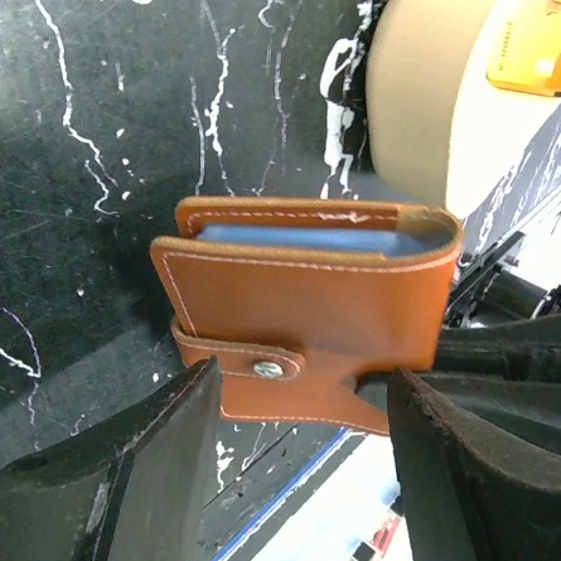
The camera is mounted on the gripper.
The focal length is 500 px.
- Which way does the card holder located at [317, 303] have to go in the picture to reach the tan rounded tray located at [417, 114]? Up or down?
- up
- Should the gripper move right or left so that it ends up farther from the tan rounded tray located at [417, 114]?
- left
- in terms of distance from the camera, is the card holder located at [317, 303] farther or closer than the orange card?
- closer
- Measured against the orange card, does the card holder located at [317, 303] sit left or right in the frame?
- left
- Assuming the orange card stays put, should the card holder located at [317, 303] be carried down or up in the picture to reach it?
- up
- Will the fingertips stop short of the tan rounded tray located at [417, 114] if the gripper is pushed forward 3.4 cm? Write 1 for yes and 0 for no.
- 1
